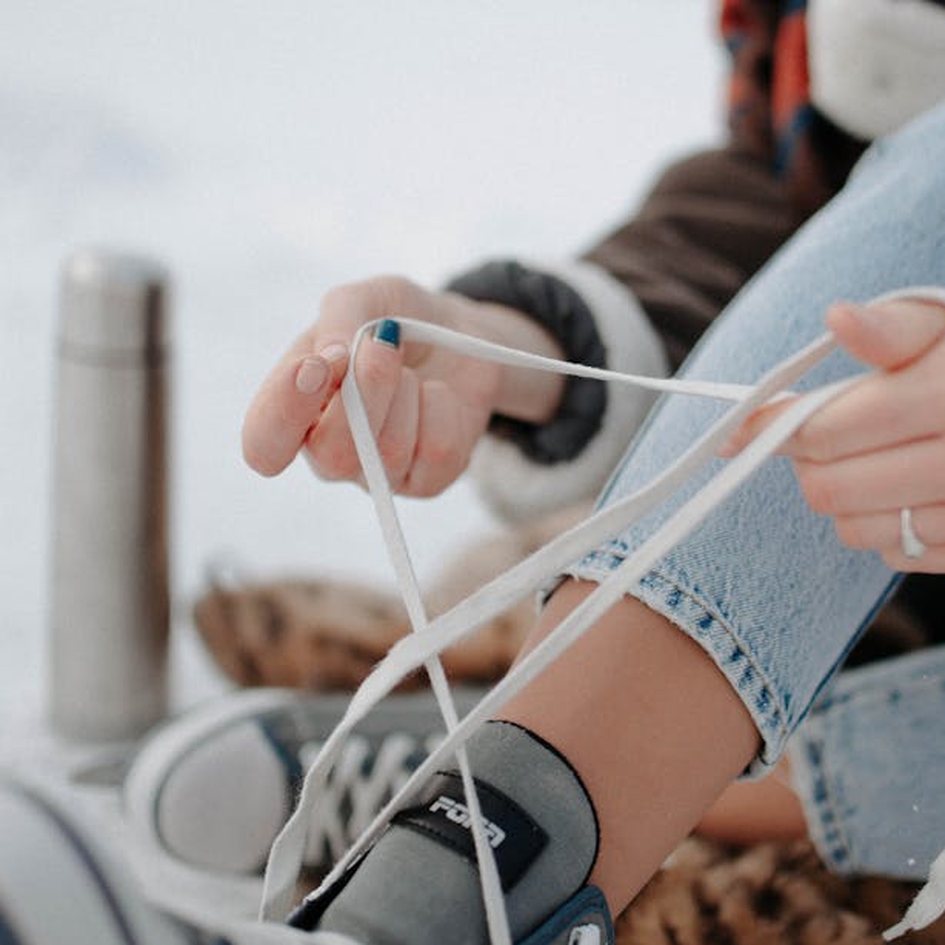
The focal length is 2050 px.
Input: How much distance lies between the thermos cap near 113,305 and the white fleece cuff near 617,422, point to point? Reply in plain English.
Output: A straight line from the thermos cap near 113,305 to the white fleece cuff near 617,422 would be 31.3 cm long.
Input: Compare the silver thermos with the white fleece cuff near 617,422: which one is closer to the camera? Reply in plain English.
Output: Comparing how far the silver thermos and the white fleece cuff near 617,422 are from the camera, the nearer is the white fleece cuff.
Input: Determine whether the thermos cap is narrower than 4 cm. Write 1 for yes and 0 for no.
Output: 0
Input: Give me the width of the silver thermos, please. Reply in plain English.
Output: For the silver thermos, the width is 5.9 cm.
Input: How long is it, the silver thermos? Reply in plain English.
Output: Tip to tip, the silver thermos measures about 25.8 cm.
